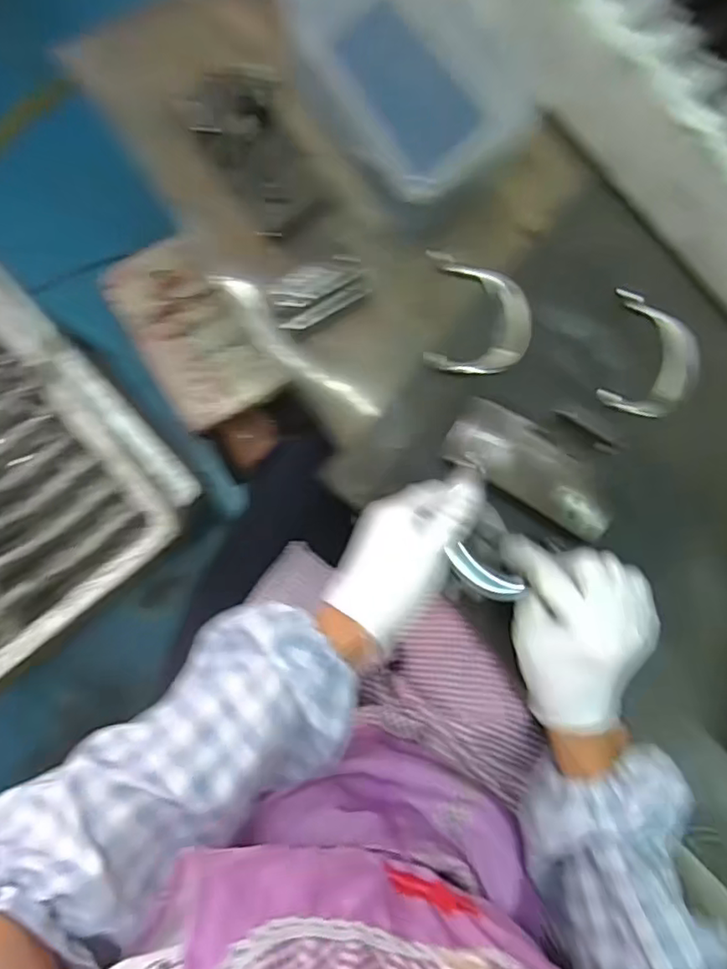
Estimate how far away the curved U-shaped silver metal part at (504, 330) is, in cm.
47.5
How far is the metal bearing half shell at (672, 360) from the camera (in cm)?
47.6
